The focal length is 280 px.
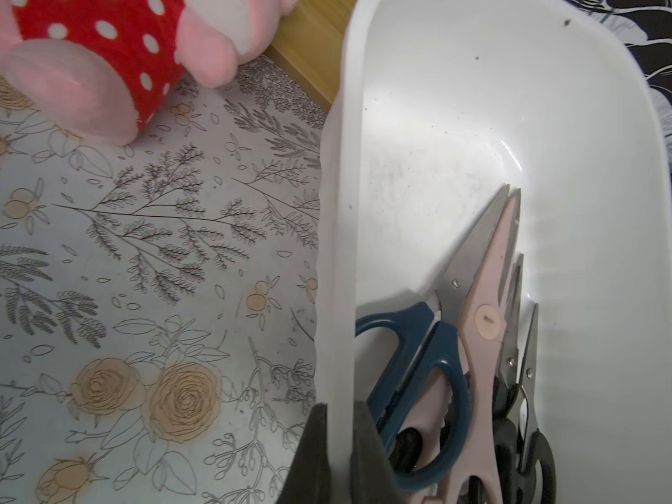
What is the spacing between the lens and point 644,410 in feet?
0.414

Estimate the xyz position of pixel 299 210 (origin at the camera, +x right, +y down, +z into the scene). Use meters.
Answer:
(-0.028, -0.030, 0.219)

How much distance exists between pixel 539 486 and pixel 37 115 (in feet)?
1.088

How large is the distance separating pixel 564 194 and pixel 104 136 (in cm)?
24.7

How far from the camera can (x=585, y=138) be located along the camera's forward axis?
0.143 meters

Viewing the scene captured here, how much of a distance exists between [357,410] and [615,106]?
0.547 ft

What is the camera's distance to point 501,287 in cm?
14.6

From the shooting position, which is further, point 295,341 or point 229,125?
point 229,125

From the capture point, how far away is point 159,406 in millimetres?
153

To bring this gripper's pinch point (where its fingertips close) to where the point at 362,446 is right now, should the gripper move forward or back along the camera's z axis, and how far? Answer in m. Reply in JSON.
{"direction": "back", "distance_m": 0.024}

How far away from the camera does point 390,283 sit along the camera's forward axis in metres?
0.137

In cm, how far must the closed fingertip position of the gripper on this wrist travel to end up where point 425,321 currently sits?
5.6

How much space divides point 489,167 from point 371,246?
3.39 inches

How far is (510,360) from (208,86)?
21.8cm

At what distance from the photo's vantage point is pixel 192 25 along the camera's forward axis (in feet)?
0.523

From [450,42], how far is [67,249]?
0.715 feet

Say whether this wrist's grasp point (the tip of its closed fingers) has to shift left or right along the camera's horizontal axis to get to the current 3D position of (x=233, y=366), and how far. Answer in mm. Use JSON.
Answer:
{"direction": "left", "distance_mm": 62}

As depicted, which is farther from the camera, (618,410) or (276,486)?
(276,486)

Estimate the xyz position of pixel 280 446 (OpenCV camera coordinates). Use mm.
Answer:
(-34, 110, 170)

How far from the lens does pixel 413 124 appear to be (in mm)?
149

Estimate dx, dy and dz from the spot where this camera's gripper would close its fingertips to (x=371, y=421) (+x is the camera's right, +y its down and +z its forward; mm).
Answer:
(10, -6, -14)

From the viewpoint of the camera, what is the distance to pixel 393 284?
137mm

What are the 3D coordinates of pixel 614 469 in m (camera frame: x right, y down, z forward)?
(0.127, 0.093, 0.128)

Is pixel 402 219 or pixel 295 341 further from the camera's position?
pixel 295 341

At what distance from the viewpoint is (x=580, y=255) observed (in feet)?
0.502
